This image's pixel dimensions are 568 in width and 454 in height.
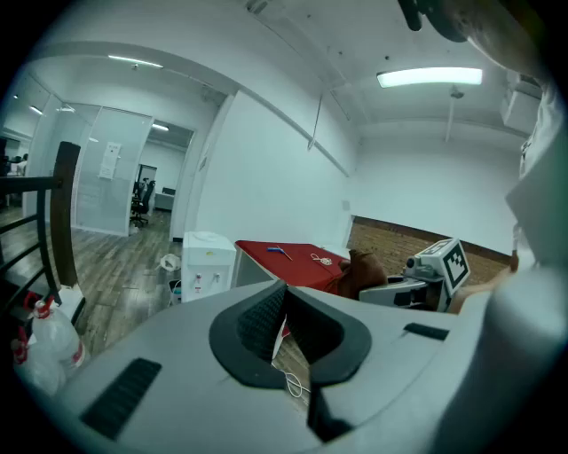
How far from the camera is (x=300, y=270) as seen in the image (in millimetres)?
937

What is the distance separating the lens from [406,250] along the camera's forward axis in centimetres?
176.1

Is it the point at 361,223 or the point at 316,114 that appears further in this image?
the point at 361,223

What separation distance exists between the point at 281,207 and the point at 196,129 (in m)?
2.541

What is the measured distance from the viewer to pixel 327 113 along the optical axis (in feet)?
5.189

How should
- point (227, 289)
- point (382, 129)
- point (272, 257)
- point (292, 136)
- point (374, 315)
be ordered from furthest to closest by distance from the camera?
1. point (382, 129)
2. point (292, 136)
3. point (272, 257)
4. point (227, 289)
5. point (374, 315)

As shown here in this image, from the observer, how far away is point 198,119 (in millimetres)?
2041

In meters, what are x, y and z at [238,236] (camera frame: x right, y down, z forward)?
(-0.439, 0.118, 1.237)

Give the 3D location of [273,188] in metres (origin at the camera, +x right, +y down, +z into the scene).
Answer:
(-0.110, -0.377, 1.382)

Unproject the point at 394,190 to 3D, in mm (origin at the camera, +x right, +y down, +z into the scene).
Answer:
(1920, -591, 1913)

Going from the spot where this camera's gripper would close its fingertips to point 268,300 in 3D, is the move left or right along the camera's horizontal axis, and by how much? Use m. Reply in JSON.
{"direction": "left", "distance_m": 0.019}

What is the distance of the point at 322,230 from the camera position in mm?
2150

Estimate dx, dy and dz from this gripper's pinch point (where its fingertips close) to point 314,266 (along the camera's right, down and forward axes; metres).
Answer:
(0.243, 0.299, 0.957)

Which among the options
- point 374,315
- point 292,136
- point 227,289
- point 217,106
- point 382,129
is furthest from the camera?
point 217,106

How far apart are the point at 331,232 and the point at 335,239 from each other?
21.0cm

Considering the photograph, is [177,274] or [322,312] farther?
[177,274]

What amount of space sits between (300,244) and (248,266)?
73.7 centimetres

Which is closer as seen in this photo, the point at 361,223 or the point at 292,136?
the point at 292,136

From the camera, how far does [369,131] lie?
6.850 ft

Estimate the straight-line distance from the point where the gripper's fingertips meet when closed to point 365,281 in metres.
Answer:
0.122

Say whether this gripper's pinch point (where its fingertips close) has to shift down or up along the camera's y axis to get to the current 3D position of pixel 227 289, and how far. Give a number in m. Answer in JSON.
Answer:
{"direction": "down", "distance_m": 0.375}

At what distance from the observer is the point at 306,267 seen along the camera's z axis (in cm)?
101.4

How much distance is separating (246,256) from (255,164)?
35.32 inches

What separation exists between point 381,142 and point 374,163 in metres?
0.501

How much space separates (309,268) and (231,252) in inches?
23.50

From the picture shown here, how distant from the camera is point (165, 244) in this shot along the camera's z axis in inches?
81.09

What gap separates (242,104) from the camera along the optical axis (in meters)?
0.942
